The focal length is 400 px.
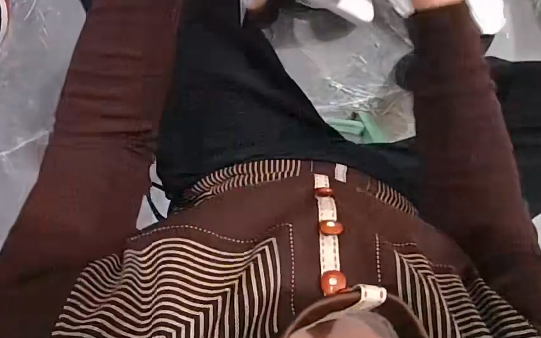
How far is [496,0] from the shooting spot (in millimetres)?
632

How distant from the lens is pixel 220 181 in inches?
15.50

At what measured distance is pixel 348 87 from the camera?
0.803 m

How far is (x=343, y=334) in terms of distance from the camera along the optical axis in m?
0.205

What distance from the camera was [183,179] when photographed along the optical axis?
411 mm

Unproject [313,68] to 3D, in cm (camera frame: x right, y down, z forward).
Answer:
(8.6, -20.6, 78.4)

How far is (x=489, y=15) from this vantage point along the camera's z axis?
2.120 feet

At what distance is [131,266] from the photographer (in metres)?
0.203

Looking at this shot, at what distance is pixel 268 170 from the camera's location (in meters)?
0.387

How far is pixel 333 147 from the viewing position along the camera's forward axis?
41.8 centimetres

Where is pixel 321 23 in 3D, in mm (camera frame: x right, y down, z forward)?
(98, -289, 734)
